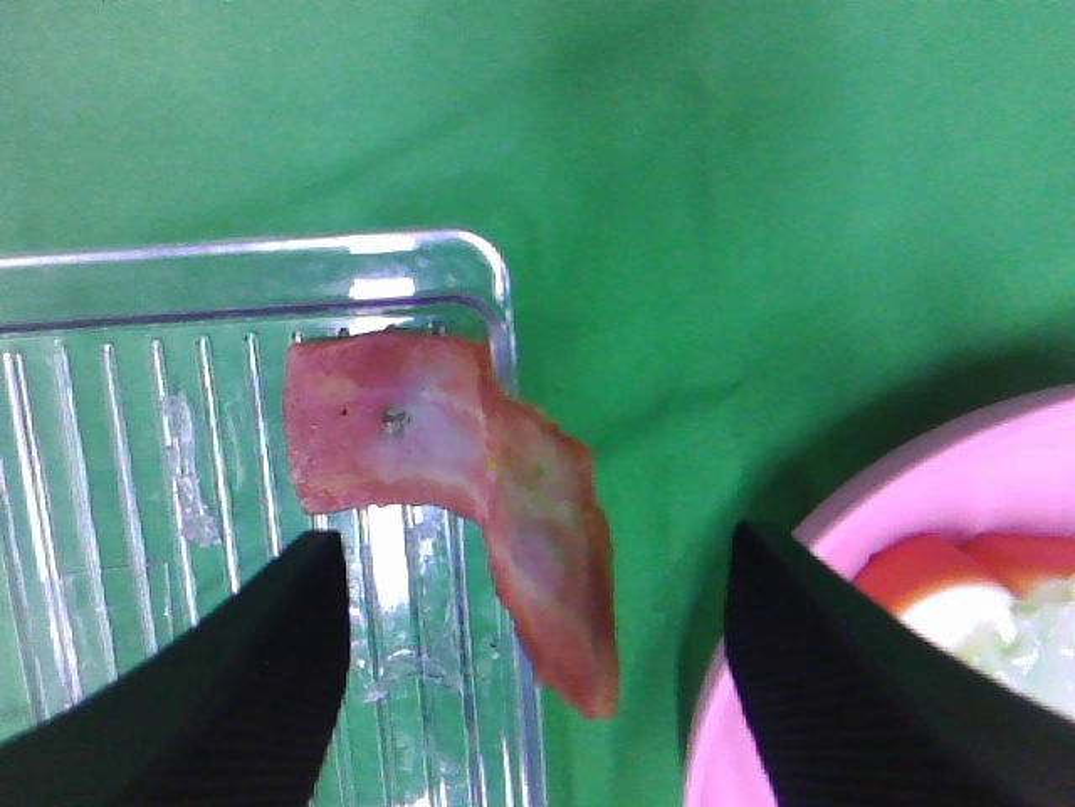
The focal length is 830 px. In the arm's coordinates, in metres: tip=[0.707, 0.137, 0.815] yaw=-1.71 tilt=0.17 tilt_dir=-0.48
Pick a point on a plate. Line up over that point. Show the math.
Plate: at (995, 469)
Going straight down, the gripper lands at: (531, 566)
Gap right in the image: about 0.114 m
Gap up in the image: about -0.006 m, after correcting for the viewing angle (in raw pixels, the point is above the landing spot)
Image right, in the arm's axes = (cos(yaw), sin(yaw)) = (cos(-1.71), sin(-1.71)) = (-0.139, -0.990)
Image up, in the arm's axes = (-sin(yaw), cos(yaw)) = (0.990, -0.139)
Move = gap right * image right + gap up * image up = 0.114 * (-0.139, -0.990) + (-0.006) * (0.990, -0.139) = (-0.022, -0.112) m
New position = tip + move = (0.707, 0.137) + (-0.022, -0.112) = (0.685, 0.025) m
Distance to move = sqrt((-0.022)^2 + (-0.112)^2) = 0.114 m
Already lined up (within 0.02 m)? 0.114 >= 0.02, so no
